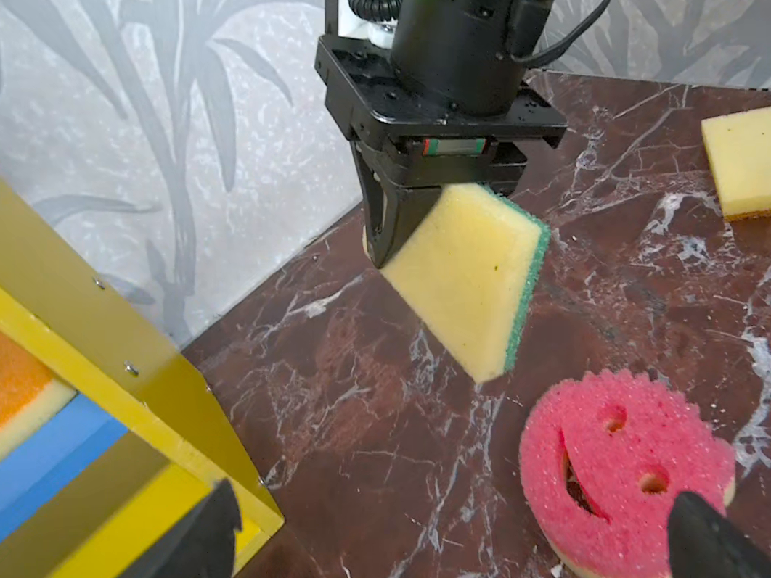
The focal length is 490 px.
Query: If this photo were flipped left to right, would the pink sponge @ (601, 458) appear to the left or right of the green-faced sponge @ (462, 277)?
(a) left
(b) right
Result: (a) left
Query: Where, left or right, would the pink sponge @ (601, 458) be in a top-bottom flipped copy of the picture?
(a) left
(b) right
Result: (b) right
Query: Treating the image as a 2D array with row 0 at the bottom, is the pink sponge @ (601, 458) in a lower-numbered row than the green-faced sponge @ (462, 277)?
(a) yes
(b) no
Result: (a) yes
